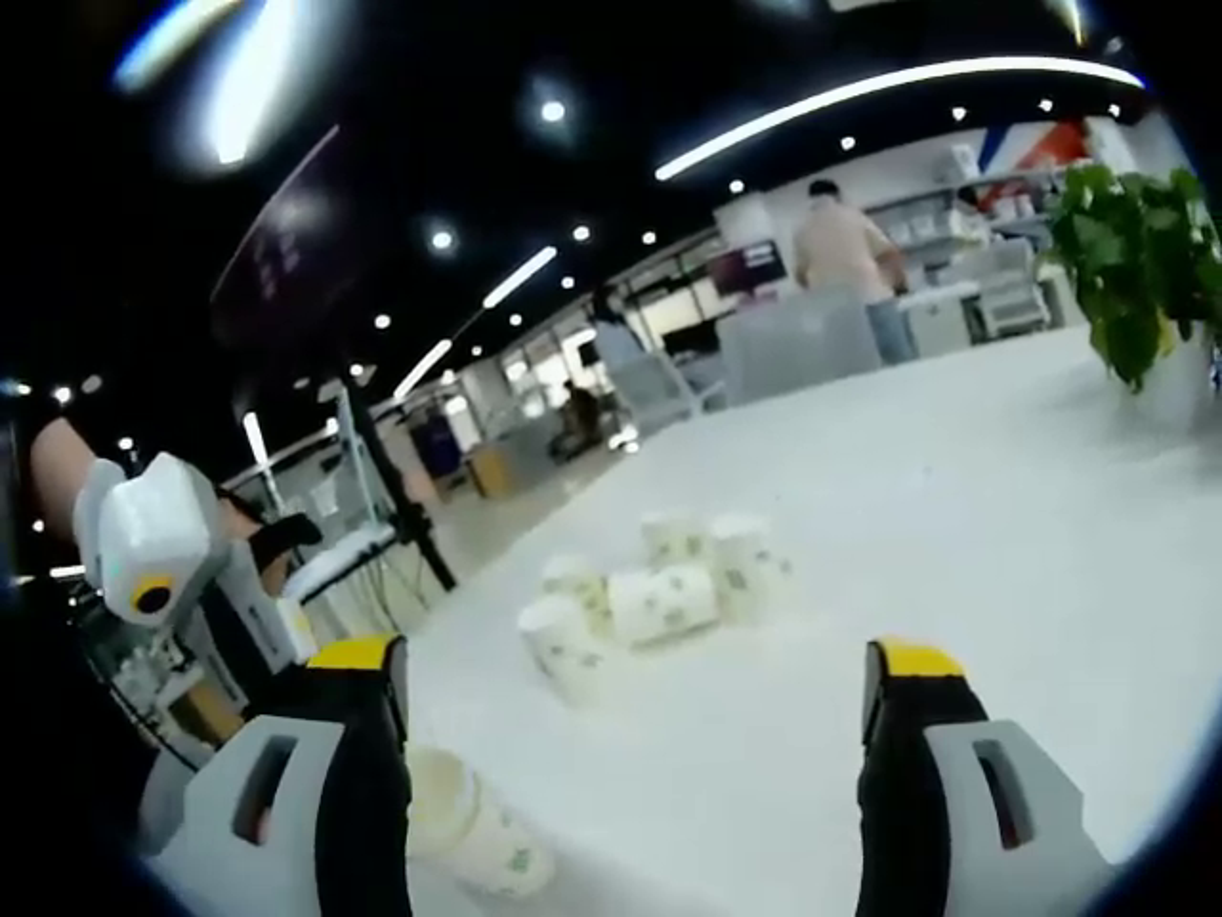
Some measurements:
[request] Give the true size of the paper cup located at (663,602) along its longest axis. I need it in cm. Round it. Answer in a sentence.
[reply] Judging from the image, the paper cup located at (663,602) is about 8 cm long.
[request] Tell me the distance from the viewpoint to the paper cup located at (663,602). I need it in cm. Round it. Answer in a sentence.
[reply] The paper cup located at (663,602) sits 31 cm from the camera.
